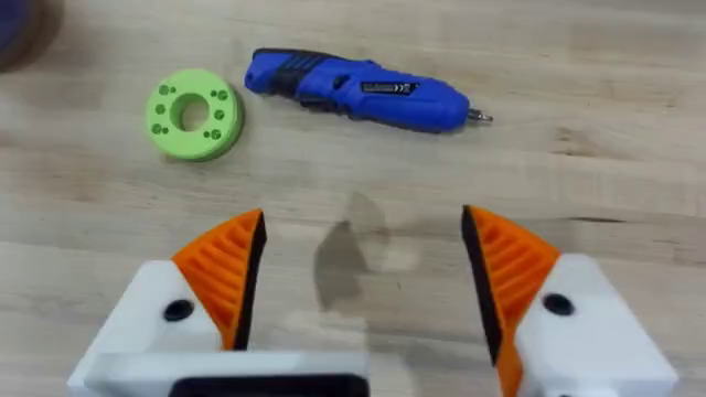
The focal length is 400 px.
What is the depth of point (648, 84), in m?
0.38
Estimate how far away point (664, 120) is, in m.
0.37
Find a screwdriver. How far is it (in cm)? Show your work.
Location: (355, 89)
Edge pixels: (248, 67), (483, 113)
Size in the image = √((483 - 248)² + (113 - 67)²) = 239 px
Physical size ≈ 22.1 cm
Depth = focal length × physical size / size in the image = 400 × 22.1 / 239 = 37.0 cm
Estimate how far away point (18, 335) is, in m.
0.38
